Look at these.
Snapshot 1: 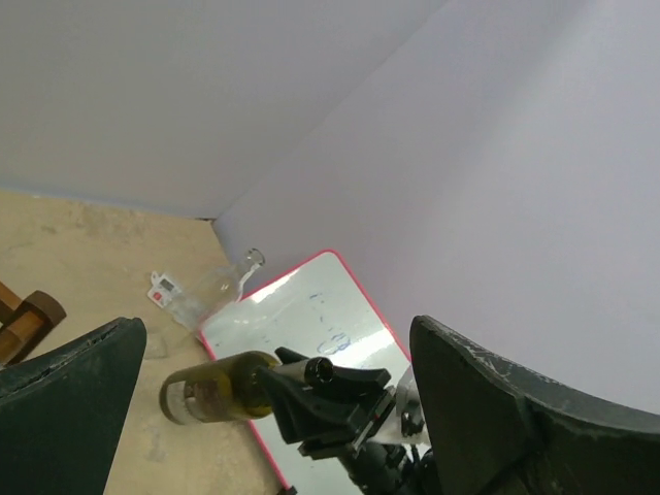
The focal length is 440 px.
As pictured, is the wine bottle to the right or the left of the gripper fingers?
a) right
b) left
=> b) left
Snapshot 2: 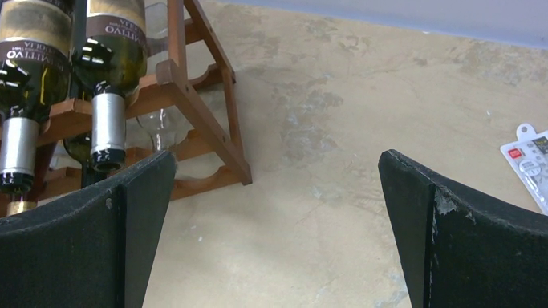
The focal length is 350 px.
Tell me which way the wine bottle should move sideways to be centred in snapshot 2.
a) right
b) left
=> a) right
